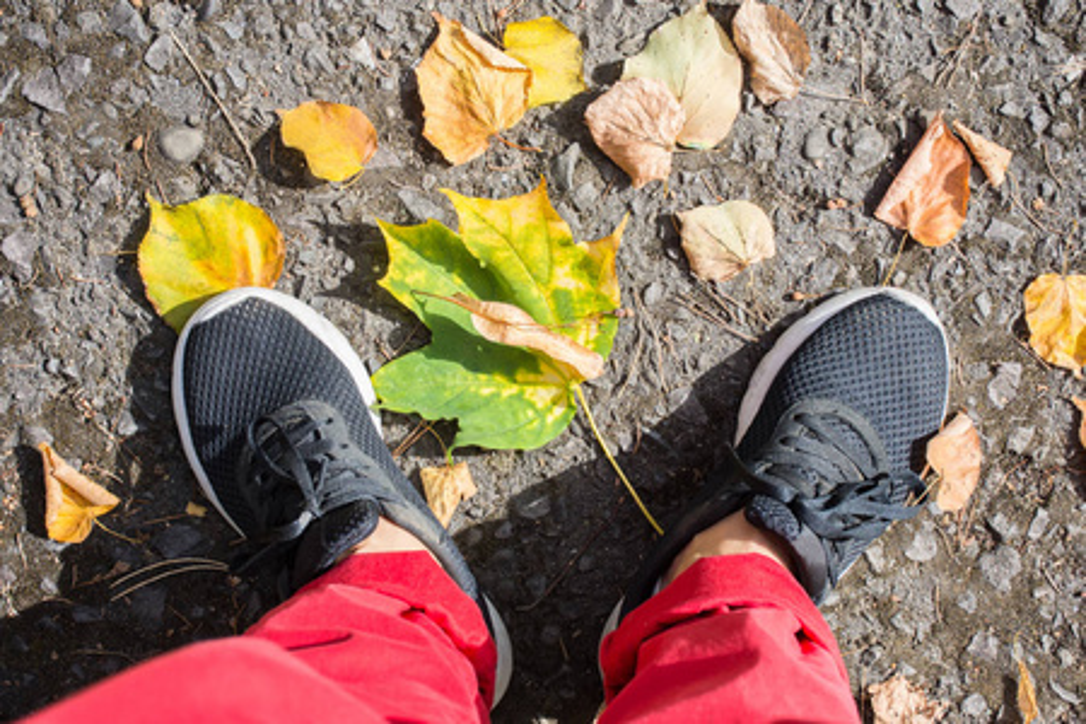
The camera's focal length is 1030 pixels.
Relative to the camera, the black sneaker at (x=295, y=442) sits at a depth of 56.6 cm.
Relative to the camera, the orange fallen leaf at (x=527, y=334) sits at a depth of 53.5 cm.
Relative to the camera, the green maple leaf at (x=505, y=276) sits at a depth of 56.0 cm.
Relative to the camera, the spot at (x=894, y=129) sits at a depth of 60.7 cm.
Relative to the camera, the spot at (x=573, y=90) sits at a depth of 59.9 cm.
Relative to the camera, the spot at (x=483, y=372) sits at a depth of 57.0 cm.
